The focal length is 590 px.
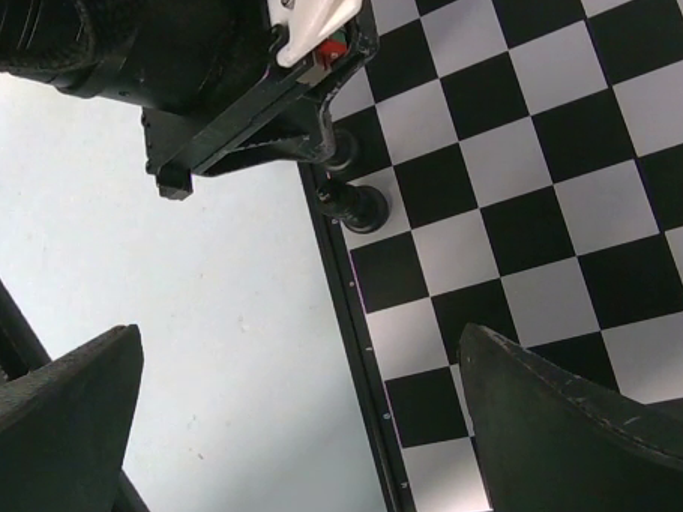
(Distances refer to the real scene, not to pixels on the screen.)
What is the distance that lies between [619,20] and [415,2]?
0.099 meters

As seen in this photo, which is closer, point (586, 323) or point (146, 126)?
point (146, 126)

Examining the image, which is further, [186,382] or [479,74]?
[186,382]

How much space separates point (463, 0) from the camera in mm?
305

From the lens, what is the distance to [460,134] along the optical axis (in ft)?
0.984

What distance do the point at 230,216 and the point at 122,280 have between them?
9.3cm

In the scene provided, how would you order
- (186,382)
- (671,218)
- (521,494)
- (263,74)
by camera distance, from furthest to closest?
1. (186,382)
2. (671,218)
3. (263,74)
4. (521,494)

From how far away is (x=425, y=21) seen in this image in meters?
0.311

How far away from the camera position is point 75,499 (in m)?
0.102

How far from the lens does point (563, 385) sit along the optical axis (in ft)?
0.337

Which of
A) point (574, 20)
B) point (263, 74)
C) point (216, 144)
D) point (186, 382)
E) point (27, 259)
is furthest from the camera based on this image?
point (27, 259)

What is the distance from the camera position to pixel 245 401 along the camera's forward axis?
35.3 centimetres

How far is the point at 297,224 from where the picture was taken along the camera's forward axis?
0.349 m

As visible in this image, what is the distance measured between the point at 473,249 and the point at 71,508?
229mm

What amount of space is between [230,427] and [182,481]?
0.170 ft

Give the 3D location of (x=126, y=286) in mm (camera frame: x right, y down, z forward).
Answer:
(-146, 20, 389)

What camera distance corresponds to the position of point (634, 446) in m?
0.075

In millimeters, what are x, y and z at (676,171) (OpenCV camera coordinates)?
(147, -37, 267)

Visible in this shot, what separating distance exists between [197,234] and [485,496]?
225 mm

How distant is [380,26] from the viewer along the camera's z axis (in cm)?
31.9

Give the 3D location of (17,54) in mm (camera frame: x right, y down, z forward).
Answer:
(-83, -51, 145)

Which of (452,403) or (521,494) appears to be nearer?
(521,494)

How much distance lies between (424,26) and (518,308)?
0.153 meters
